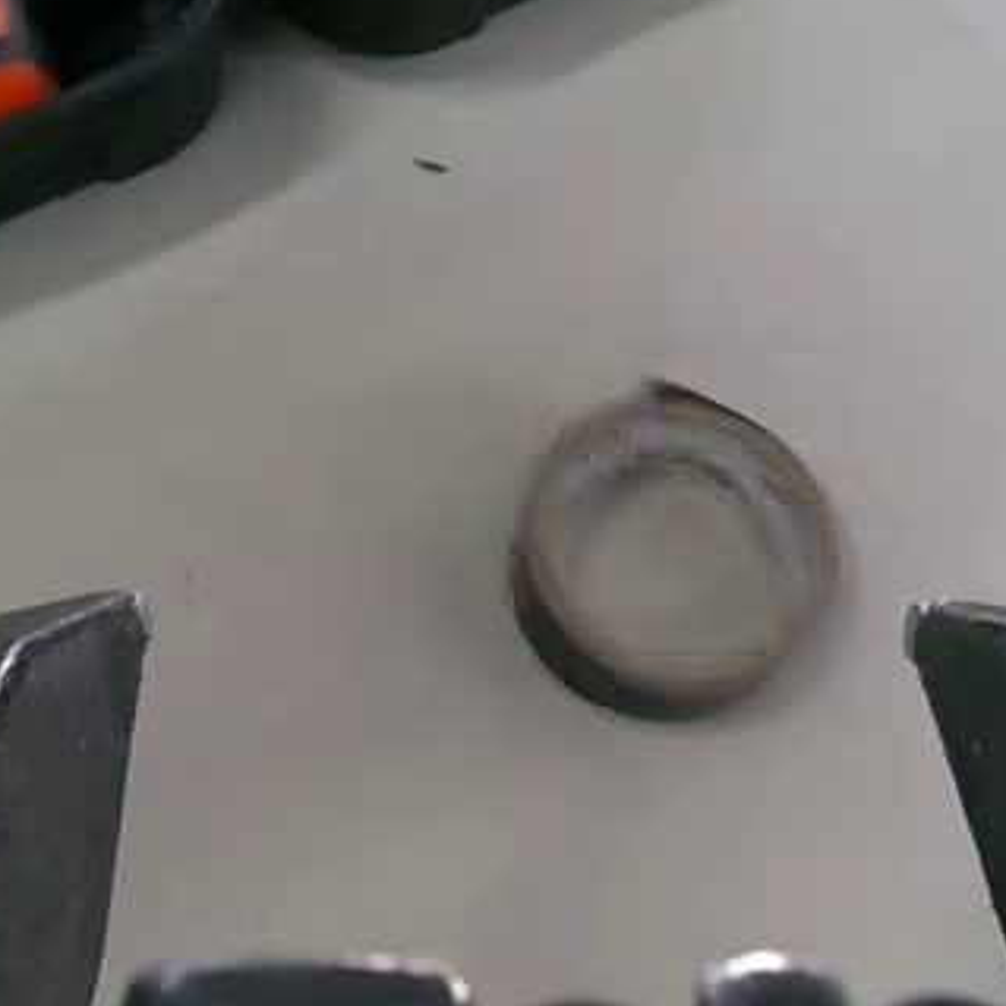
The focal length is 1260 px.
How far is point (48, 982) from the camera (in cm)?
7.3
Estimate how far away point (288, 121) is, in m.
0.237
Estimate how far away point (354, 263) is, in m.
0.220
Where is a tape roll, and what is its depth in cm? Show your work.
Position in the image: (657, 439)
Edge pixels: (533, 474), (799, 643)
Size in pixels = √((799 - 533)² + (643 - 474)²) = 315 px
True size ≈ 4.8 cm
Distance = focal length · true size / size in pixels = 1260 · 4.8 / 315 = 19.2 cm
